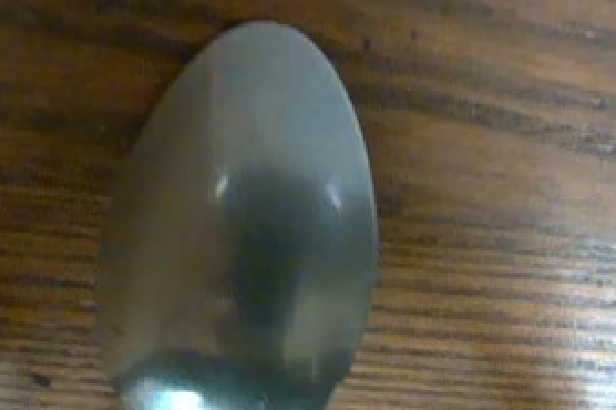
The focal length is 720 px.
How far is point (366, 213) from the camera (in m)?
0.074
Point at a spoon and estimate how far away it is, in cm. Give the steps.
Position in the image: (238, 267)
Edge pixels: (101, 317), (338, 382)
Size in pixels = √((338 − 101)² + (382 − 317)²) = 246 px
Real size ≈ 2.6 cm
Distance from the camera = focal length × real size / size in pixels = 720 × 2.6 / 246 = 7.6 cm
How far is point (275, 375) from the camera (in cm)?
7.1
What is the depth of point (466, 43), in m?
0.074
